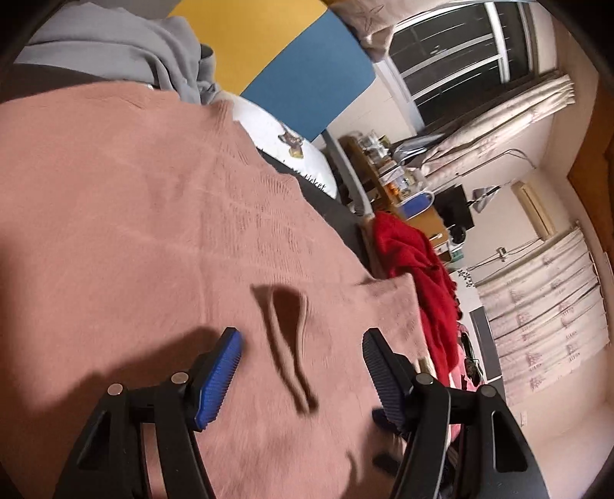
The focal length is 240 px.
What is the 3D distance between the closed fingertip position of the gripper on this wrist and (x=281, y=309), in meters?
0.044

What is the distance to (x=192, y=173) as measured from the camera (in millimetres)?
161

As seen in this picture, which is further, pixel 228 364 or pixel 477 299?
pixel 477 299

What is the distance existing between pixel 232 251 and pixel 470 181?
2.369 meters

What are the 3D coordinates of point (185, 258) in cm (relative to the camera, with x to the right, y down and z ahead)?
(-7.1, -0.6, 13.0)

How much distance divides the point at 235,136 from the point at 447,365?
1.832 feet

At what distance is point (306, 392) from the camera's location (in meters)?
0.158

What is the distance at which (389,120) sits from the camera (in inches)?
46.05

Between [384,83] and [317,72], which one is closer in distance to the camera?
[317,72]

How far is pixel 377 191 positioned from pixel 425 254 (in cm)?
75.8

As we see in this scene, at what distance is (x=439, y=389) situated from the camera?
66 millimetres

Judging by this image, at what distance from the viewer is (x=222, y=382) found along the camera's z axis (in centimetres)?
8.7

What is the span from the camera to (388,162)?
1215mm

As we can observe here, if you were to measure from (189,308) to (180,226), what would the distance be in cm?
5.4

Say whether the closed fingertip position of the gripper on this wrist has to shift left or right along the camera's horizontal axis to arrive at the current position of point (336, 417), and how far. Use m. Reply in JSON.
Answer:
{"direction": "right", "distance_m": 0.029}

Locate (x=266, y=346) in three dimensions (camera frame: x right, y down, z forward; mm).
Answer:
(-24, 52, 150)

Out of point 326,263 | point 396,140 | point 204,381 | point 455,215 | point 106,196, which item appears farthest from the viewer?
point 455,215

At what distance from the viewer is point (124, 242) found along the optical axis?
3.95 inches

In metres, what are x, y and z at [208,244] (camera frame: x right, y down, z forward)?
(-0.063, -0.016, 0.150)

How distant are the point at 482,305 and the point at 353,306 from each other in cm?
303.0

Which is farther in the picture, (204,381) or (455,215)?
(455,215)

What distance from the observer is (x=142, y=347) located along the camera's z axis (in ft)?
0.296

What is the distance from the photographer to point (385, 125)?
3.924 feet

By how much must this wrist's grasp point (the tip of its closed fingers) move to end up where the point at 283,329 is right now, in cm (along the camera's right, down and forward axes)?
(-1.3, 0.9, 3.5)

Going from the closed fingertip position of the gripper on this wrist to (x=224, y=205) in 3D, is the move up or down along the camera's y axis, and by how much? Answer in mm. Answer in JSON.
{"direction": "up", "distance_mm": 84}

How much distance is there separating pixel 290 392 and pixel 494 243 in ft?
10.687

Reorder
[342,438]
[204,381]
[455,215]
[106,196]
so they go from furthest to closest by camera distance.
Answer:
[455,215] > [342,438] > [106,196] > [204,381]
